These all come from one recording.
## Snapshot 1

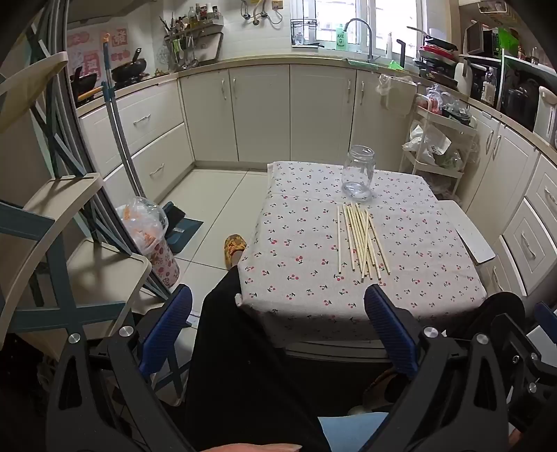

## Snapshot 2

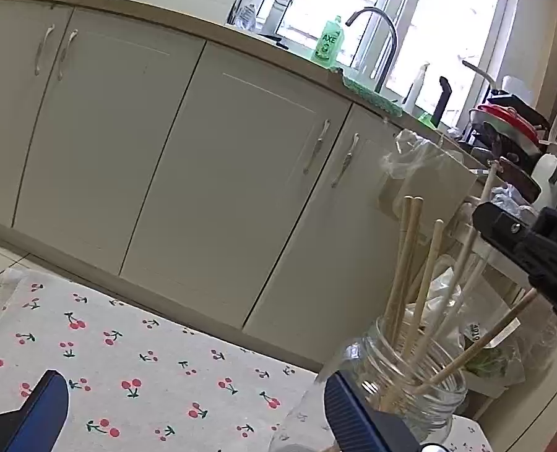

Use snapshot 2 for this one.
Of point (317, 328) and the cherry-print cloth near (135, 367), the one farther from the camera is point (317, 328).
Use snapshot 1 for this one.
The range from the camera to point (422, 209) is 50.1 cm.
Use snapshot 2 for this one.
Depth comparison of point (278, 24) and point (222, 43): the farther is point (278, 24).
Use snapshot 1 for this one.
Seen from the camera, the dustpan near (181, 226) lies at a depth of 103.3 cm.
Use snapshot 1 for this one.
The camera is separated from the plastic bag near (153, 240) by 68.0 cm.
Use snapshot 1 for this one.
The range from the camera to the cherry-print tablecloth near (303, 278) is 36.5 cm.
